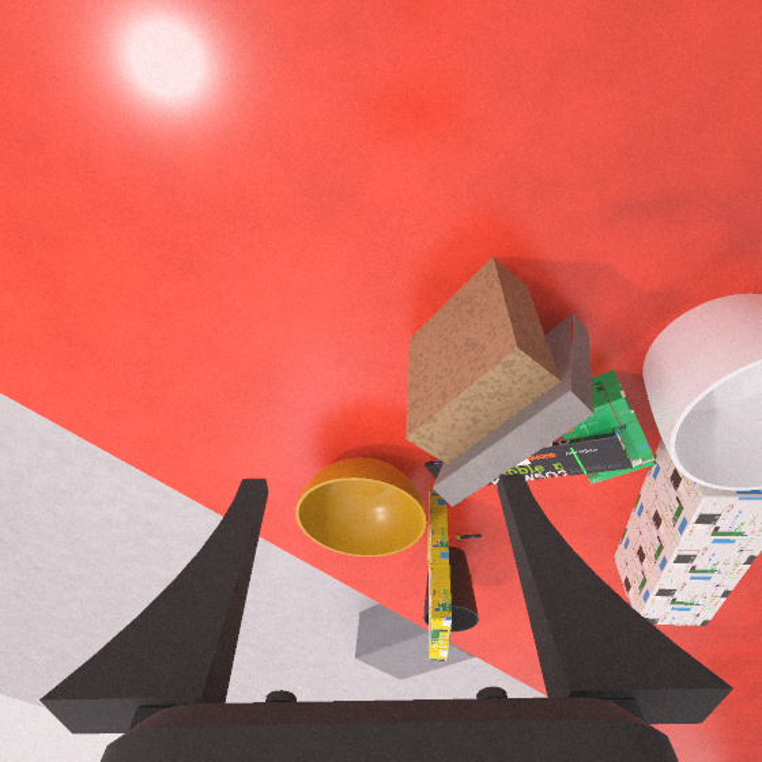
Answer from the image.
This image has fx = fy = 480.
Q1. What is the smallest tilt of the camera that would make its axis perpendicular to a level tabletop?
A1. About 39 deg

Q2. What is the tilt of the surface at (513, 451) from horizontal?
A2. About 21 deg

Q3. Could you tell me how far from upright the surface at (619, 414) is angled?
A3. About 90 deg

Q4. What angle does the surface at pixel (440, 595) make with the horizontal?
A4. About 90 deg

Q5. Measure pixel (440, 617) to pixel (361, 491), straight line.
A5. About 15 cm

